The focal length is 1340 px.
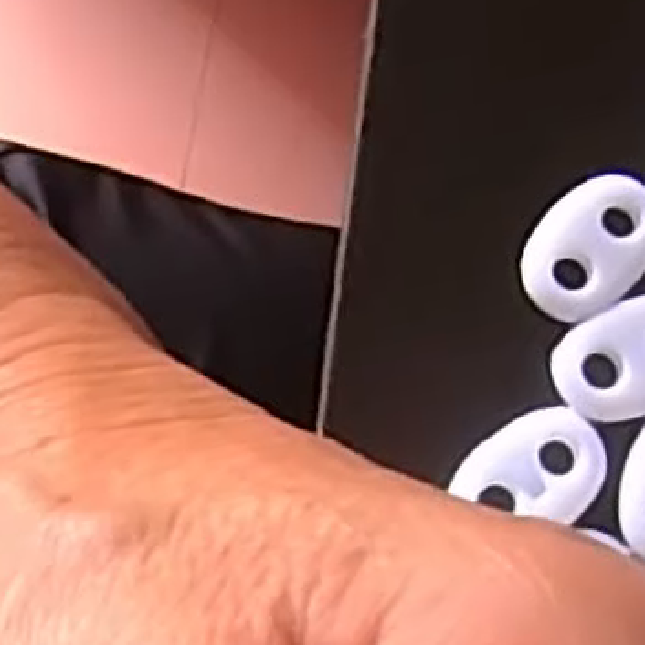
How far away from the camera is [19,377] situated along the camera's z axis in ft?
0.480

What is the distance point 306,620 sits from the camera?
0.115 metres

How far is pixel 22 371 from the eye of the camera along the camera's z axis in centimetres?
14.7

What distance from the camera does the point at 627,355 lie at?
0.599ft

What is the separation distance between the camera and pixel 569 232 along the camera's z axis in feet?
0.608

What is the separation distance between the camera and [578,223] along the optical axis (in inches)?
7.31

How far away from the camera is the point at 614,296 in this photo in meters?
0.185
